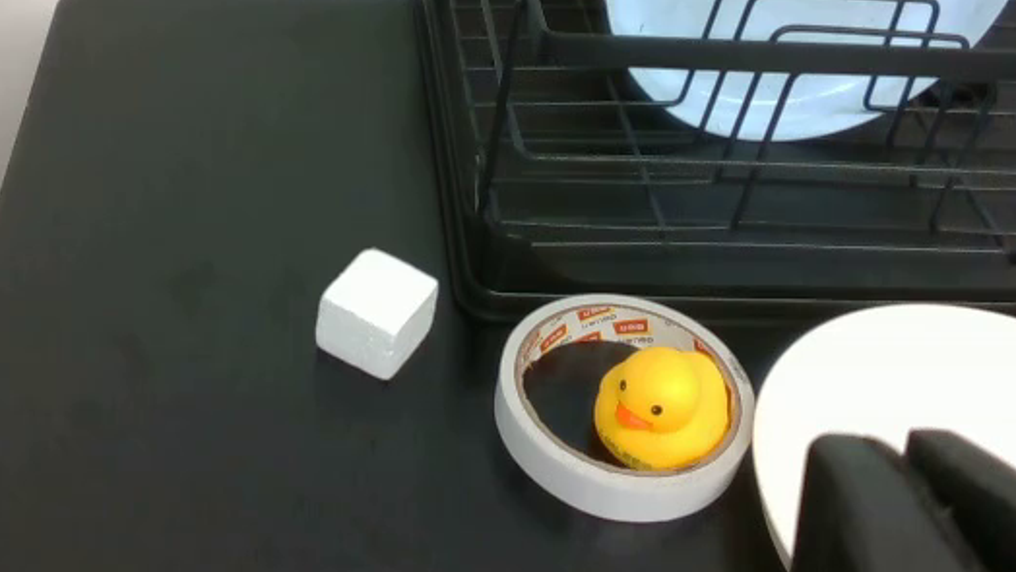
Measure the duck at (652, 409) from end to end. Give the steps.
Actual size: about 4.9 cm
Edges: (594, 409), (728, 409)
Size in the image = 728 - 594 = 134 px
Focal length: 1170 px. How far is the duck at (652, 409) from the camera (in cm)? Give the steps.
Distance = focal length * actual size / size in the image = 1170 * 4.9 / 134 = 42.8 cm
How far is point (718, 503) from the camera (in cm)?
42.7
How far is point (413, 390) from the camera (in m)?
0.45
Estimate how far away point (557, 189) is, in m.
0.54
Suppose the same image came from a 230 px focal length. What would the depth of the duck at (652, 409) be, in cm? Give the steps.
Distance = focal length * actual size / size in the image = 230 * 4.9 / 134 = 8.4 cm
